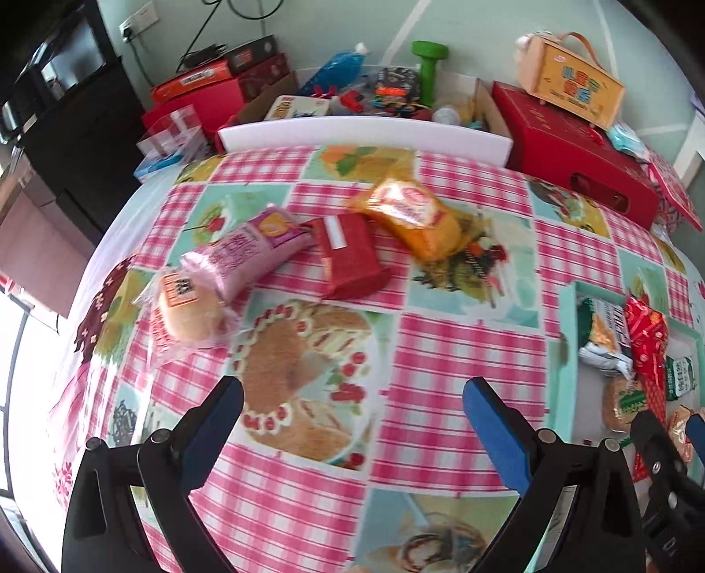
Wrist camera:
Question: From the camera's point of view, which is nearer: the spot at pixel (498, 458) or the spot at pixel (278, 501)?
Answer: spot at pixel (498, 458)

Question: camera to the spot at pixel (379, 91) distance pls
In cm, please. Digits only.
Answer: 38.5

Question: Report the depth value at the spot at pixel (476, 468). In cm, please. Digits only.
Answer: 14.4

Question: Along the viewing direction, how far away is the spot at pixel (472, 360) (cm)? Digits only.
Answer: 17.8

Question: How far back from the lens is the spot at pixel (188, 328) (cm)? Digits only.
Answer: 16.1

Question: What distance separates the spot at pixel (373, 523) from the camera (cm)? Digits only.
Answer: 13.3

